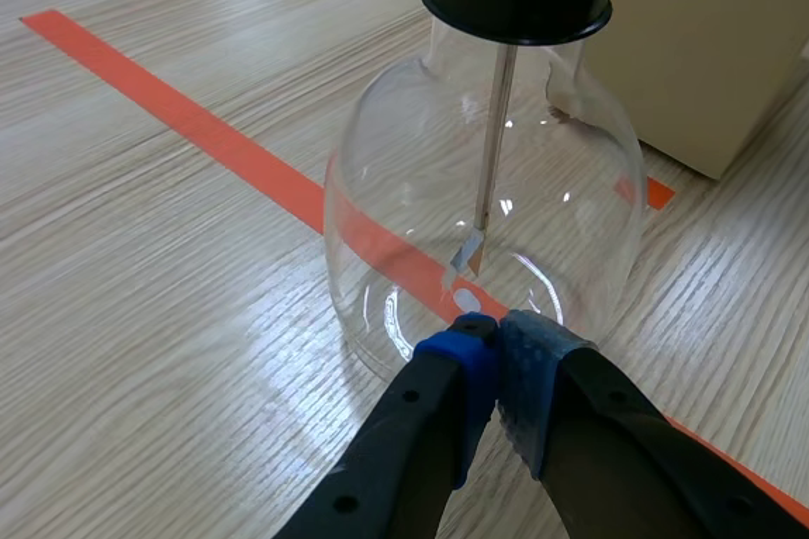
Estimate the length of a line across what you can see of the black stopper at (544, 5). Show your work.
Physical span: about 3.7 cm
Endpoints: (427, 5), (611, 5)
Span in the image = 611 - 427 = 184 px
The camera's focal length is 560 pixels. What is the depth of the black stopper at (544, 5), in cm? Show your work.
Distance = focal length * physical span / span in the image = 560 * 3.7 / 184 = 11.3 cm
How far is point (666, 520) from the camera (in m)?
0.070
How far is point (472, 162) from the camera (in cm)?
12.7
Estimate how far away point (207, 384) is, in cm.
18.2
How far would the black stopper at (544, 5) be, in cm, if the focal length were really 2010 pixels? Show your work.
Distance = focal length * physical span / span in the image = 2010 * 3.7 / 184 = 40.4 cm
